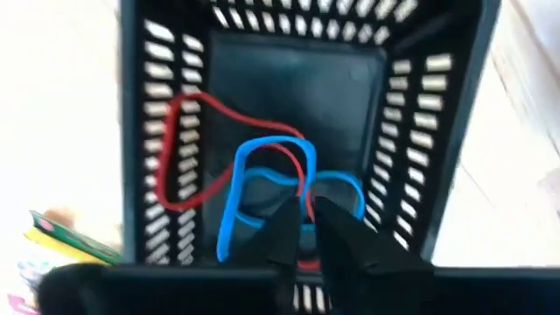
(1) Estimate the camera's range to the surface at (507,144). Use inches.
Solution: Close to 6 inches.
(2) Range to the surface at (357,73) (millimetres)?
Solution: I'd estimate 137 millimetres.
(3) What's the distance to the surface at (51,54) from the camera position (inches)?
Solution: I'd say 6 inches.
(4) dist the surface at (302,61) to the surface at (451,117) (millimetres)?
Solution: Approximately 71 millimetres.
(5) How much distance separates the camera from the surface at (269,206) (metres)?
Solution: About 0.15 metres from the camera.
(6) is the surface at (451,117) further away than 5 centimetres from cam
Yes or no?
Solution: yes
